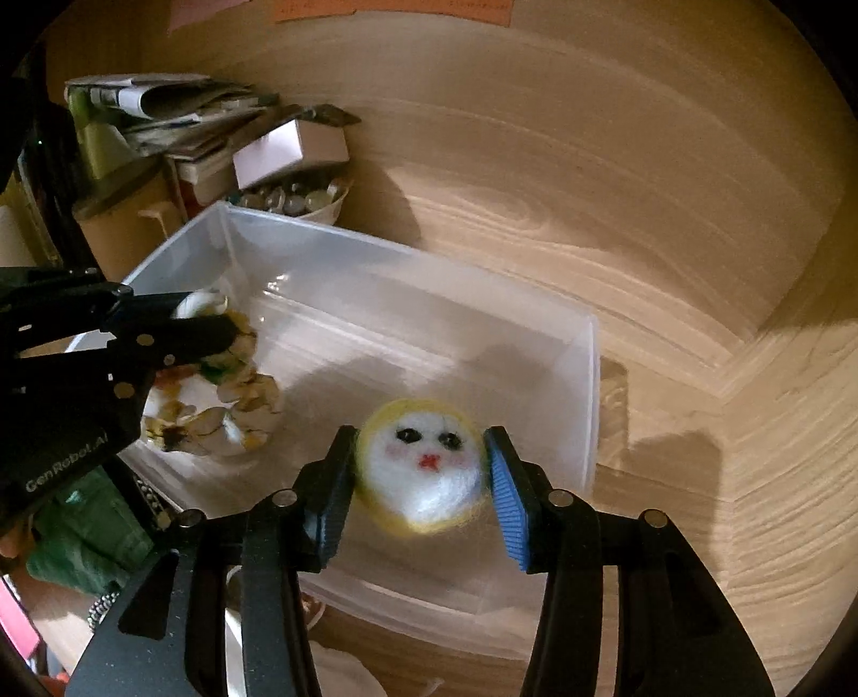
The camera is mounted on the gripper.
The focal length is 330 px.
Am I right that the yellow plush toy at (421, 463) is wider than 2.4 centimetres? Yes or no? yes
